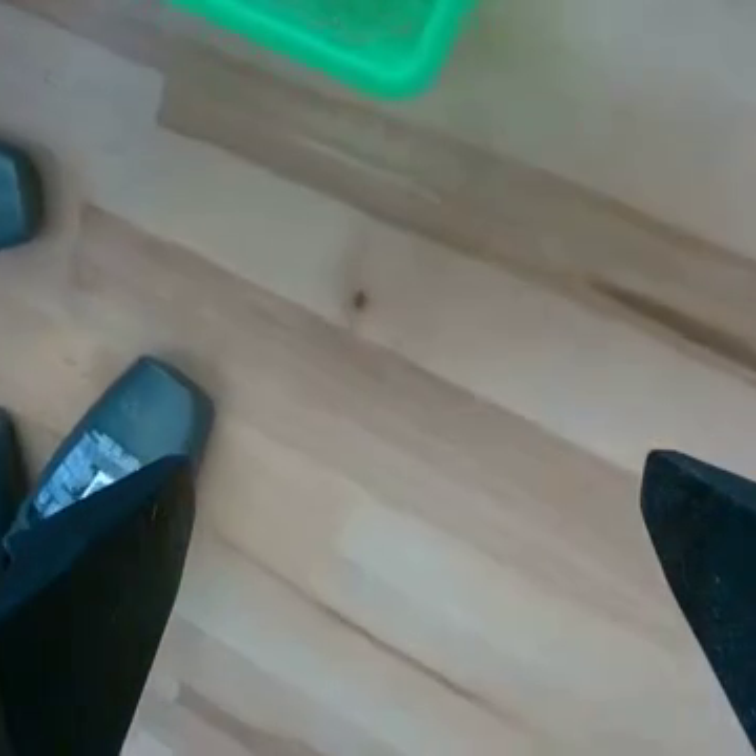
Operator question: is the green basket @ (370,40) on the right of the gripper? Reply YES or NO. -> NO
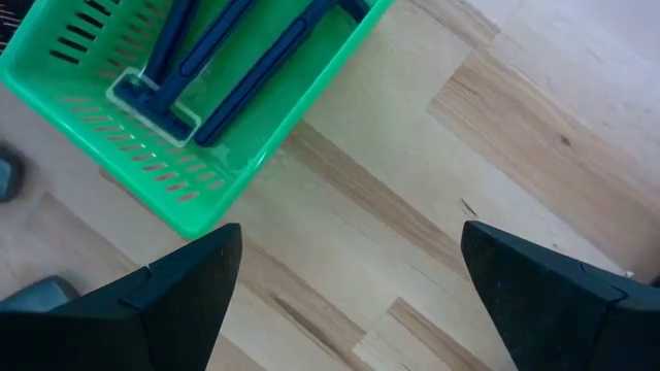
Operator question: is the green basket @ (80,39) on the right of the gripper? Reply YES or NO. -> NO
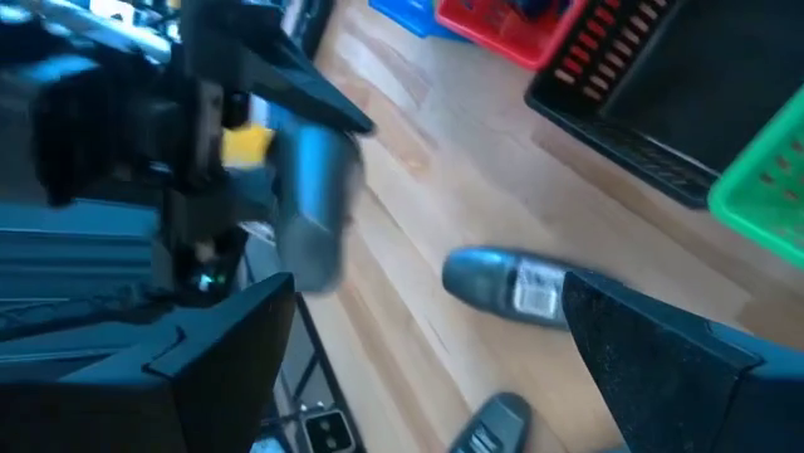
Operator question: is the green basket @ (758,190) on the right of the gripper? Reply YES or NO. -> YES
